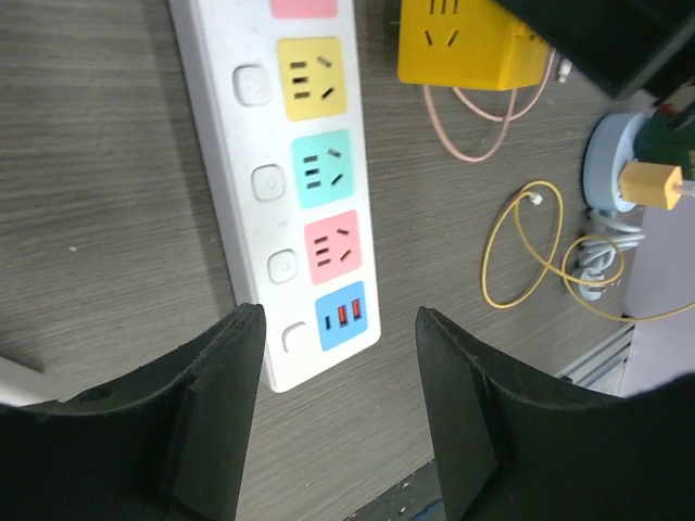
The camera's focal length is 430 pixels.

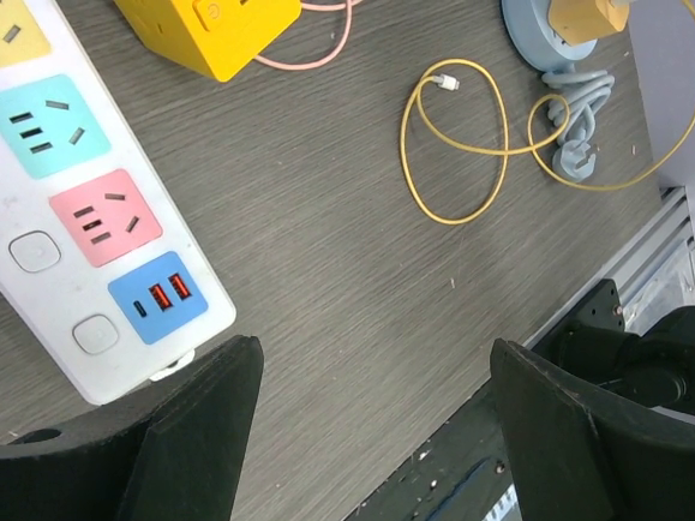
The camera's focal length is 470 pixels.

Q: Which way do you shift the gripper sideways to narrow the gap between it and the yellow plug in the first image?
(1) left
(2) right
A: 2
